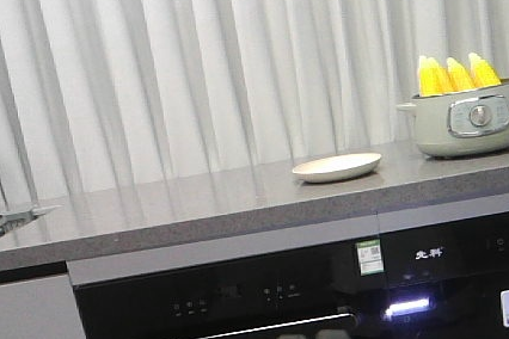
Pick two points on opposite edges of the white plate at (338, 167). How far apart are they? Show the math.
Actual span ≈ 18.7 cm
Opposite edges: (296, 176), (380, 159)
Span in the image = sqrt((380 - 296)^2 + (176 - 159)^2) = 86 px
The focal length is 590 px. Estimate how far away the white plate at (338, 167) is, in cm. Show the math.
Distance from the camera = focal length * actual span / span in the image = 590 * 18.7 / 86 = 128.3 cm
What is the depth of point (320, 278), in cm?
113.4
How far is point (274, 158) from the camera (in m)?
1.715
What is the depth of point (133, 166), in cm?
172.2
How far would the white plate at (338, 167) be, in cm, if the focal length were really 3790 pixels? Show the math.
Distance from the camera = focal length * actual span / span in the image = 3790 * 18.7 / 86 = 824.1 cm
